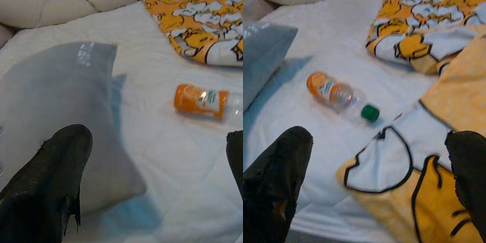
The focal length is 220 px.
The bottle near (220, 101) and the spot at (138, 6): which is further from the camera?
Farther: the spot at (138, 6)
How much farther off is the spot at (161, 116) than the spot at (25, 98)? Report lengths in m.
Something like 0.127 m.
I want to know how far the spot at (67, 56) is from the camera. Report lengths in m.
About 0.414 m from the camera.
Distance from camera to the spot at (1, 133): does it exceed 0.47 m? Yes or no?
no
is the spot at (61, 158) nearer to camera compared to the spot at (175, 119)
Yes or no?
yes
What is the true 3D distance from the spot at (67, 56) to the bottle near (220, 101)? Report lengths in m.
Roughly 0.288 m.
